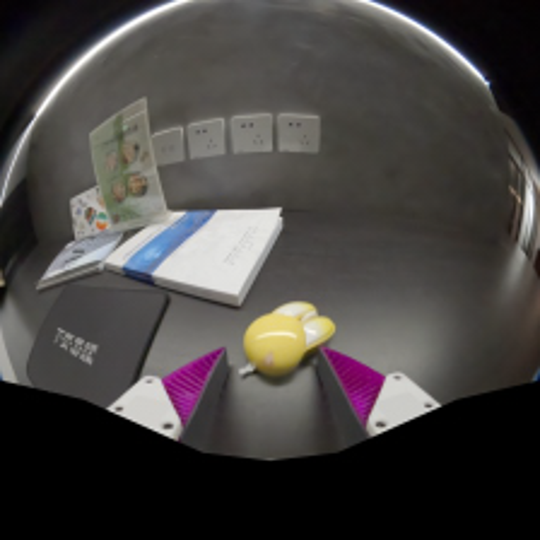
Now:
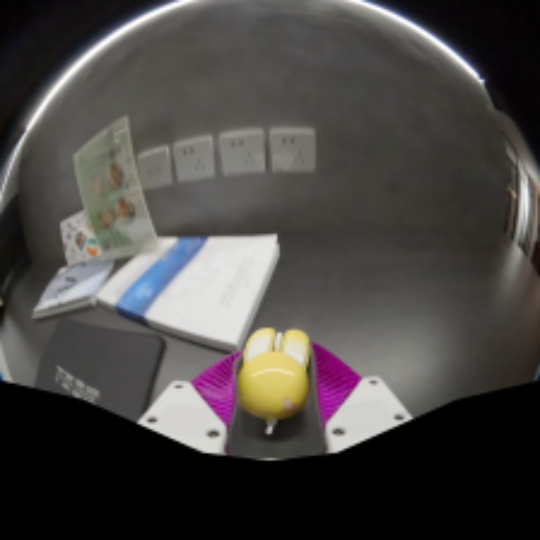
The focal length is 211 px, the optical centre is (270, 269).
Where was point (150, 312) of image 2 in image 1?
[157, 270]
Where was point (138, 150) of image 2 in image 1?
[154, 129]
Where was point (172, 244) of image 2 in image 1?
[181, 216]
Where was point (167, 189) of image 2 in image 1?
[179, 165]
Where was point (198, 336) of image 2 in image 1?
[202, 289]
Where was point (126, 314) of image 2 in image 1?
[133, 275]
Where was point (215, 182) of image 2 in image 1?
[225, 159]
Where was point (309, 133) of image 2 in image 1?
[314, 119]
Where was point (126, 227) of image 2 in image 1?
[138, 200]
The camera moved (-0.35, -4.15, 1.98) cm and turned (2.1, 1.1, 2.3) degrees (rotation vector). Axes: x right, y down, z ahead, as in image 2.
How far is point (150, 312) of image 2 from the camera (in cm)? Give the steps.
In image 1: (157, 270)
Lens distortion: too large to triangulate
Depth ≈ 25.6 cm
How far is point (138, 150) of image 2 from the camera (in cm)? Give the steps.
In image 1: (154, 129)
Lens distortion: too large to triangulate
Depth ≈ 35.4 cm
